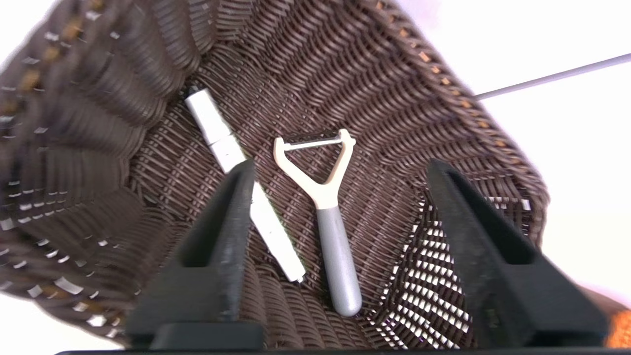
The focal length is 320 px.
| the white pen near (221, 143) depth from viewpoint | 218 millimetres. |
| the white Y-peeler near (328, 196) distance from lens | 258 millimetres. |
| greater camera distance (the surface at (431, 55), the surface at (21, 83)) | The surface at (431, 55). |
